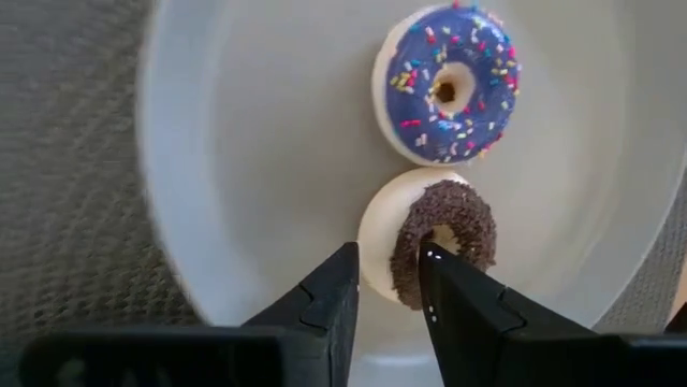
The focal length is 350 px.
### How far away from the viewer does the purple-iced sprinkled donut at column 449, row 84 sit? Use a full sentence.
Measured from the camera, the purple-iced sprinkled donut at column 449, row 84 is 11.4cm away.

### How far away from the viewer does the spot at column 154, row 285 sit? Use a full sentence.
Measured from the camera, the spot at column 154, row 285 is 11.8cm away.

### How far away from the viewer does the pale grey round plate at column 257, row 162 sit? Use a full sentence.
Measured from the camera, the pale grey round plate at column 257, row 162 is 11.4cm away.

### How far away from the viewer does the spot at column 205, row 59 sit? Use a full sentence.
Measured from the camera, the spot at column 205, row 59 is 10.1cm away.

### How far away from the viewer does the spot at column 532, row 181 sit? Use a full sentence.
Measured from the camera, the spot at column 532, row 181 is 14.7cm away.

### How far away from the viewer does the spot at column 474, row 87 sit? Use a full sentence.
Measured from the camera, the spot at column 474, row 87 is 11.1cm away.

